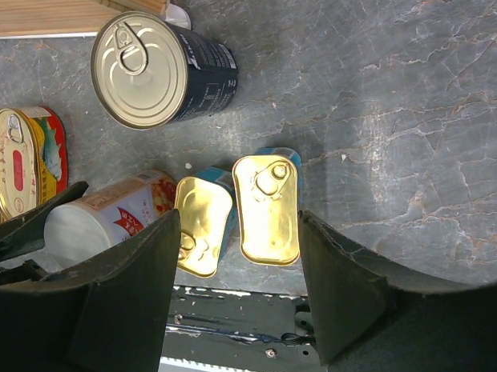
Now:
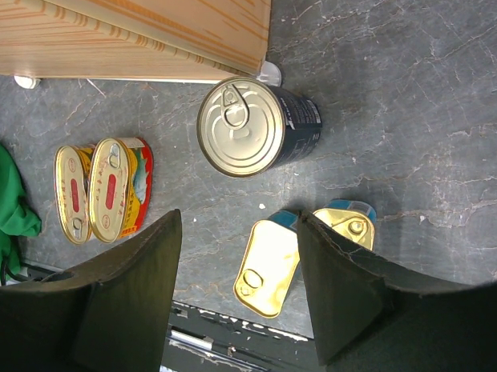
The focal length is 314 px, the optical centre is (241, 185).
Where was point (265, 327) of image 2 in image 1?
[208, 289]
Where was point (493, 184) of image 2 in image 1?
[402, 115]
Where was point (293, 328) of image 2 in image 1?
[236, 285]
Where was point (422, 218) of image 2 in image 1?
[344, 156]
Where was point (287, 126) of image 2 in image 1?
[190, 65]
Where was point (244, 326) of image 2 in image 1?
[188, 292]
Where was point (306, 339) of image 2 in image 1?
[249, 293]
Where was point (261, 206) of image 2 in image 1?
[188, 165]
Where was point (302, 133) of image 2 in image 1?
[212, 76]
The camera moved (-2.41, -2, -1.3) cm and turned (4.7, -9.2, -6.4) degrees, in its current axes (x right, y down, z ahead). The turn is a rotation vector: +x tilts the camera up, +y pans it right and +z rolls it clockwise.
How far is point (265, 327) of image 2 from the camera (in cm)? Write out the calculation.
Match in image 1: (208, 289)
Lens distortion: small
With the camera's turn undone = (208, 289) rotated by (-4.7, 9.2, 6.4) degrees = (245, 316)
Shift in x = 245 − 265 = -20 px
Pixels from centre = 245 − 241 = 4 px
Depth = (focal length × move right − pixels from centre × move ahead) ÷ shift = (314 × (-2.41) − 4 × (-1.3)) ÷ (-20) = (-756.74 − (-5.2)) ÷ (-20) = -751.54 ÷ (-20) = 37.6 cm
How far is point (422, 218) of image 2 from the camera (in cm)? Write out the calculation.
Match in image 1: (344, 156)
Lens distortion: small
With the camera's turn undone = (344, 156) rotated by (-4.7, 9.2, 6.4) degrees = (404, 196)
Shift in y = 196 − 218 = -22 px
Pixels from centre = 196 − 185 = 11 px
Depth = (focal length × move down − pixels from centre × move ahead) ÷ shift = (314 × (-2) − 11 × (-1.3)) ÷ (-22) = (-628 − (-14.3)) ÷ (-22) = -613.7 ÷ (-22) = 27.9 cm
